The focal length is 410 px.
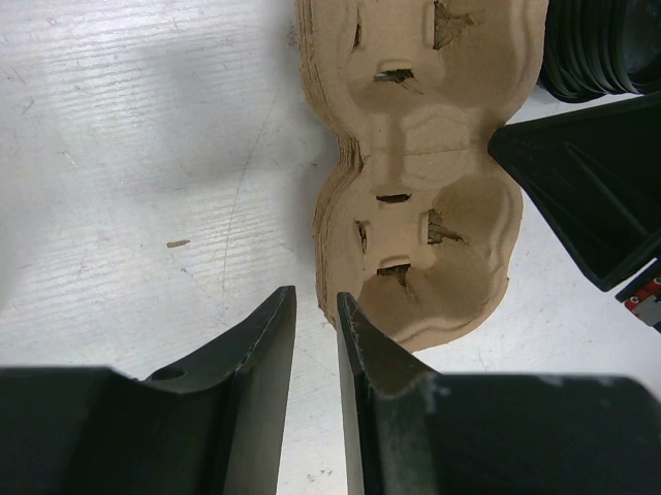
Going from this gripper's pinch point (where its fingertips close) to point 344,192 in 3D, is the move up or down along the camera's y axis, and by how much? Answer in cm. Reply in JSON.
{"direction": "up", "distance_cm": 4.3}

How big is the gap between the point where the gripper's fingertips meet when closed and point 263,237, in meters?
0.105

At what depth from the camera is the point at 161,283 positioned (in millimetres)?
235

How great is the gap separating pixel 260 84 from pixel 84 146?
9.3 centimetres

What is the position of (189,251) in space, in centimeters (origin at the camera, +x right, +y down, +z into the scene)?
(-8.0, -0.1, 23.4)

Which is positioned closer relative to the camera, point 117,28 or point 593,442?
point 593,442

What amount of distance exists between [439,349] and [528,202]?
0.436ft

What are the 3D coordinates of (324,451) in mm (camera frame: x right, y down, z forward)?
(-3, 162, 329)

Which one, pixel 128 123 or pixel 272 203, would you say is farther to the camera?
pixel 272 203

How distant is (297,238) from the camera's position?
253 mm

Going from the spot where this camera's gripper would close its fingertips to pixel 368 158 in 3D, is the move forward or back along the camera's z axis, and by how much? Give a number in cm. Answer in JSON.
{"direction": "forward", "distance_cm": 2.2}

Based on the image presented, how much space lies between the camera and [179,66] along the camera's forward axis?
198mm

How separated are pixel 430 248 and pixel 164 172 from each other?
0.156m

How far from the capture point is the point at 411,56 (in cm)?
20.3

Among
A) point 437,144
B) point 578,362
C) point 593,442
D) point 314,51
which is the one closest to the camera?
point 593,442

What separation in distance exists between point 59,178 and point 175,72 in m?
0.078

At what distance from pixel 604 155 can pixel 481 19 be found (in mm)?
91

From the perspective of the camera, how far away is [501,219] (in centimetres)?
20.3

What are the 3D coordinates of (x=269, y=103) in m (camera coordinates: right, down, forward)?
(-0.032, -0.080, 0.218)

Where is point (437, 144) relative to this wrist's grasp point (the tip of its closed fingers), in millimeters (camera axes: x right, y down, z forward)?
(52, -64, 27)

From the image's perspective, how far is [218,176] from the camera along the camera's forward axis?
0.224 meters

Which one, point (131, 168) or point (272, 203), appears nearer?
point (131, 168)

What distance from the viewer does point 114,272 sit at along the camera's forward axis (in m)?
0.224

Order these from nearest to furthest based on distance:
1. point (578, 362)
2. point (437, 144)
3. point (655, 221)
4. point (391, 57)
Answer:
point (655, 221)
point (437, 144)
point (391, 57)
point (578, 362)

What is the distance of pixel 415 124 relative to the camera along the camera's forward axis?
0.561 ft

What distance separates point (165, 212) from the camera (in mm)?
222

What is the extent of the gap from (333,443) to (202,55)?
293 mm
